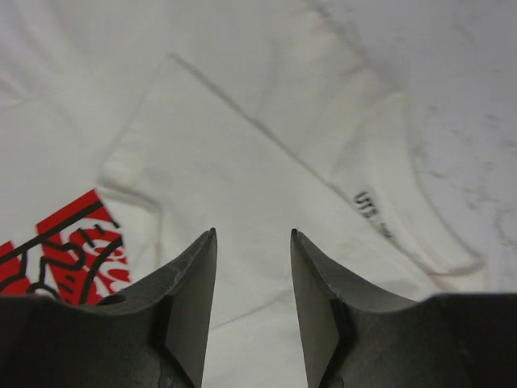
Q1. The collar label at (371, 212) is on the left or the right of the end effector?
A1. Looks like right.

Q2. How much more must the gripper move forward for its fingers to be level with the collar label at (371, 212)? Give it in centimetres.
A2. Still 6.8 centimetres.

